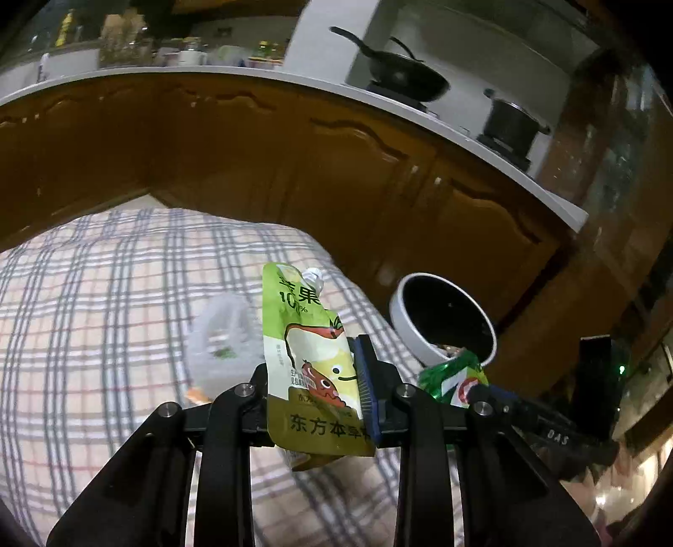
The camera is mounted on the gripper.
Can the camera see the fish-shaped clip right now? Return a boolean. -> false
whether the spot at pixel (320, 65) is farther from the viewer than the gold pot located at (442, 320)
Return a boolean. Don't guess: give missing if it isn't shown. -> missing
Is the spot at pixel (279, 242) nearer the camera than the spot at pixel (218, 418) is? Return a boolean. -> false
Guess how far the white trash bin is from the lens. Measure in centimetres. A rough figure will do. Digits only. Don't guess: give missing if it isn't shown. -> 48
